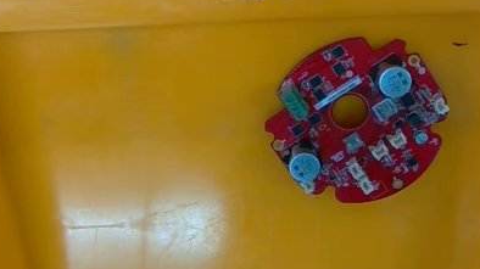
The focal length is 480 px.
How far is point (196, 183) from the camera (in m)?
0.28
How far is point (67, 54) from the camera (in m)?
0.25
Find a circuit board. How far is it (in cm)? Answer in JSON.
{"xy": [353, 119], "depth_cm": 26.2}
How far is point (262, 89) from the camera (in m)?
0.26
